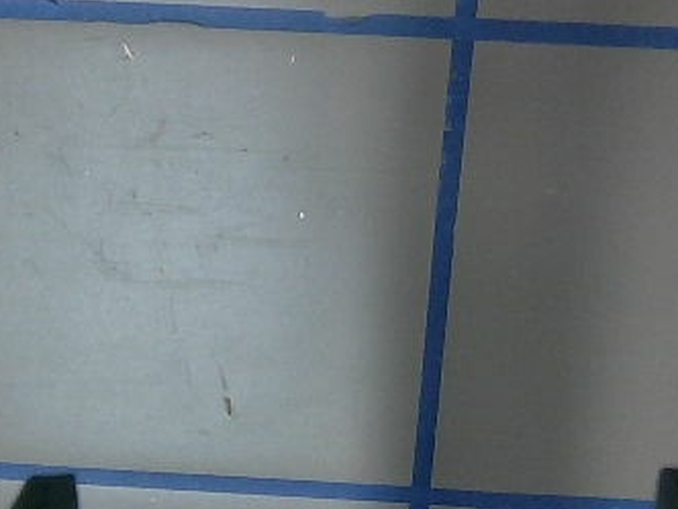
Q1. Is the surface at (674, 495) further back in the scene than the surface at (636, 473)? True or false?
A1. false

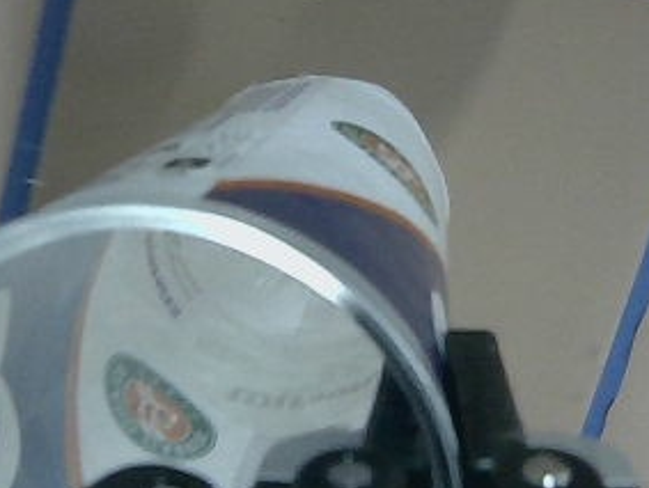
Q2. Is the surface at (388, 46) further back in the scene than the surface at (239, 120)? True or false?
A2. true

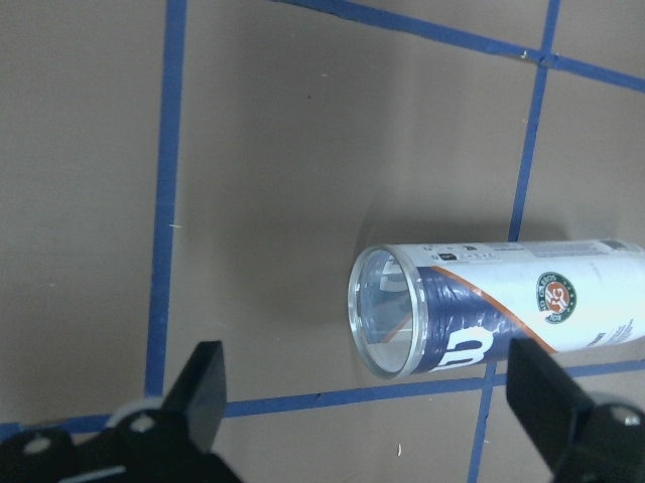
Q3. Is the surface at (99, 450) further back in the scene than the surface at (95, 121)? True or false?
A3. false

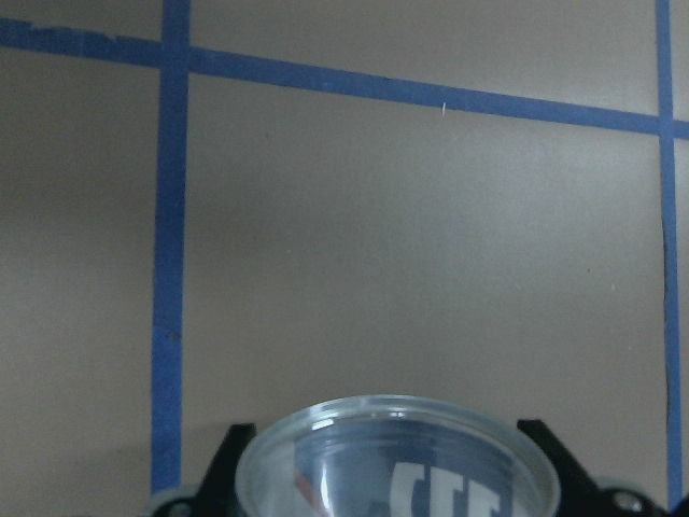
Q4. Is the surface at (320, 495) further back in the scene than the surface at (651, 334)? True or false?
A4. false

